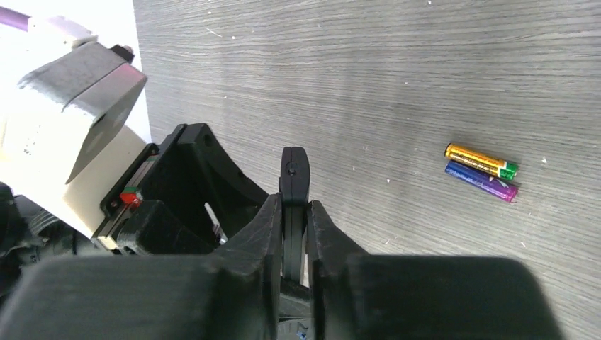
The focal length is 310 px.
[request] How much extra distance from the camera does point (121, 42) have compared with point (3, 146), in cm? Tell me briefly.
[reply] Something like 46.4 centimeters.
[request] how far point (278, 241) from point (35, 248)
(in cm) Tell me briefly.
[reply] 15.6 centimeters or so.
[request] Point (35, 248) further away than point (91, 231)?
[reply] yep
